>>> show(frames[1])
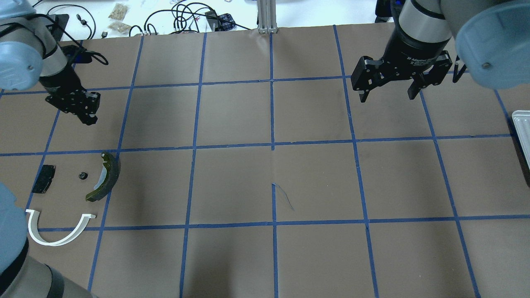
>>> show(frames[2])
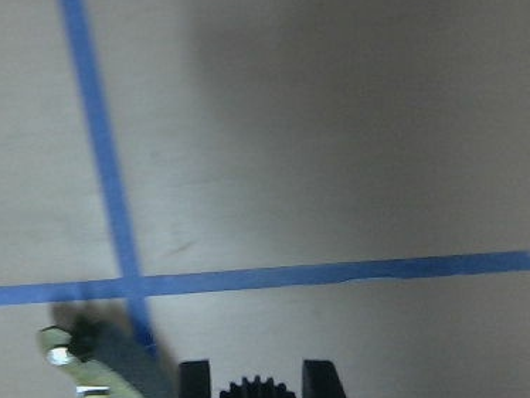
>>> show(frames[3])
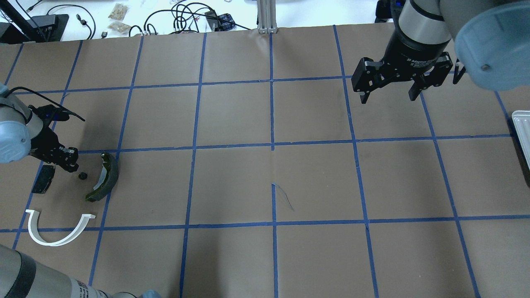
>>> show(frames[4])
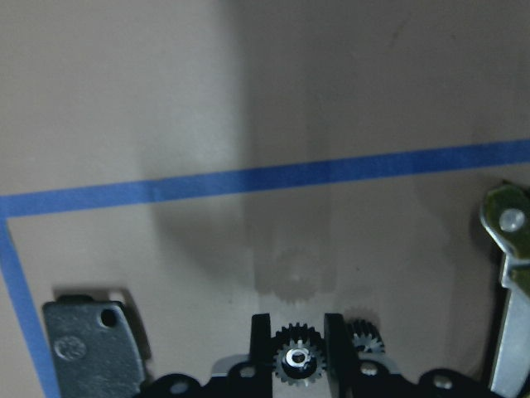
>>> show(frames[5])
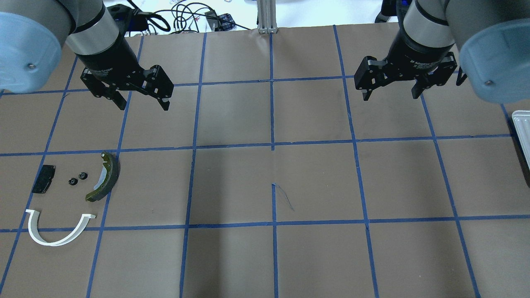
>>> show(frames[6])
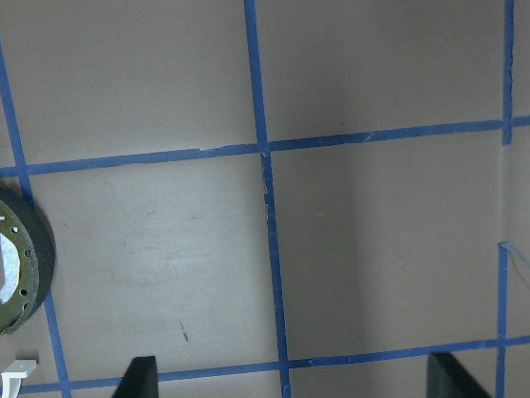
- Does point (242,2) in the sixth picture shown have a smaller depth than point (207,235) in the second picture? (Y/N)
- N
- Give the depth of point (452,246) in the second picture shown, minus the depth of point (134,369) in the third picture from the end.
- 122 mm
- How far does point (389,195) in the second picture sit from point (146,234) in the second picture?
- 107 mm
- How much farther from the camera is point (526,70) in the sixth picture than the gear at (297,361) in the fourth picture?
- 282 mm
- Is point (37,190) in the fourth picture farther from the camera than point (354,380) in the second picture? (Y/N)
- N
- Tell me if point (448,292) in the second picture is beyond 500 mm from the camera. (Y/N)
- N
